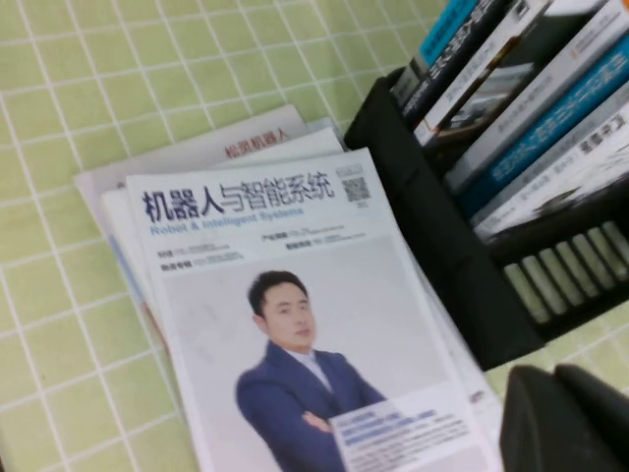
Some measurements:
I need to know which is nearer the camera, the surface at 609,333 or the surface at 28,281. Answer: The surface at 28,281.
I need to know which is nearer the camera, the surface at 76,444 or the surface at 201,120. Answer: The surface at 76,444.
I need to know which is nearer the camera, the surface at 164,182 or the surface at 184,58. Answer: The surface at 164,182.
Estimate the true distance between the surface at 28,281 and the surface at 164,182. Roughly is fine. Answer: 12cm.
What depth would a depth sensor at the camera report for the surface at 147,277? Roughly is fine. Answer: 44cm.
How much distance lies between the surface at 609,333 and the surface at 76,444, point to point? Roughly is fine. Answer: 49cm.
